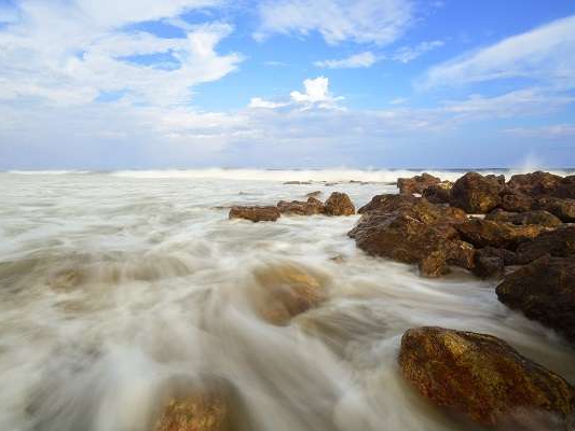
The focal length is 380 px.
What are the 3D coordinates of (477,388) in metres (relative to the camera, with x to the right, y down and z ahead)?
(1.07, 0.98, 2.21)

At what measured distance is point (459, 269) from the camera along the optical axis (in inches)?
195

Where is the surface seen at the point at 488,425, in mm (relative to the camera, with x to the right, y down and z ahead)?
(1102, 1157, 2155)

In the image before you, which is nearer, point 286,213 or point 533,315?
point 533,315

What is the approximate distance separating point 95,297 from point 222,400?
223 centimetres

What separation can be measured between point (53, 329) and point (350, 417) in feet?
8.14

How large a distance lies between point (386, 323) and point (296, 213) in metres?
5.91

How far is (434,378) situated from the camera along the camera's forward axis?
2.35m

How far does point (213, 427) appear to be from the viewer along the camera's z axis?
2017 mm

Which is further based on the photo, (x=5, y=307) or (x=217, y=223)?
(x=217, y=223)

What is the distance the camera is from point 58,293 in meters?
3.85

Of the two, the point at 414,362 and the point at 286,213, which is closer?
the point at 414,362

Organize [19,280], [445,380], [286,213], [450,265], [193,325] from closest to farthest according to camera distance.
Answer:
1. [445,380]
2. [193,325]
3. [19,280]
4. [450,265]
5. [286,213]

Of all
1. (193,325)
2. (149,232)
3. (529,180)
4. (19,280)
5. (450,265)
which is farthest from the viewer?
(529,180)

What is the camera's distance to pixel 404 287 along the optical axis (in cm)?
448

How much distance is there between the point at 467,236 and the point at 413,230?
3.06 feet

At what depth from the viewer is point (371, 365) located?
9.28 feet

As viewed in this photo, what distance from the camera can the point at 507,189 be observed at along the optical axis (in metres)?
9.65

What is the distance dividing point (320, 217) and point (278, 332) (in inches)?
240

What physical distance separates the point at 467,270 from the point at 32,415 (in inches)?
184

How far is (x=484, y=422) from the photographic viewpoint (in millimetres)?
2164

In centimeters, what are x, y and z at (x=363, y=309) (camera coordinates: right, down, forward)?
(75, 94, 385)

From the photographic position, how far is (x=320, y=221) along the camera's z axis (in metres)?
8.63
